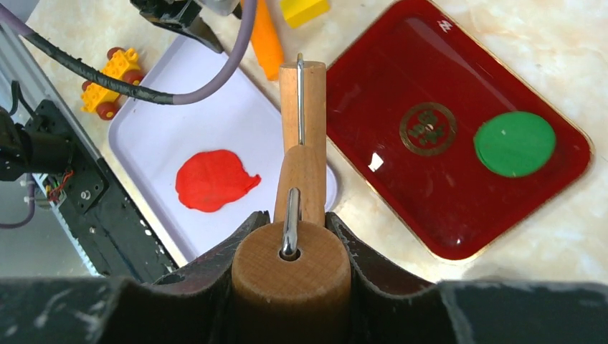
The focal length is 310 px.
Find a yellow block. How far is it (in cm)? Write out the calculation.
Location: (298, 16)
Endpoints: (282, 13), (322, 13)
Apparent span = 322 − 282 = 40 px
Actual span ≈ 4.6 cm
Distance from the camera = focal length × actual span / apparent span = 310 × 4.6 / 40 = 35.6 cm
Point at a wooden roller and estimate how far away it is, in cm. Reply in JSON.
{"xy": [292, 292], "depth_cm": 7.4}
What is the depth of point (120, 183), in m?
0.462
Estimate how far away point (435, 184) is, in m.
0.317
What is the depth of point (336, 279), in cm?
7.8
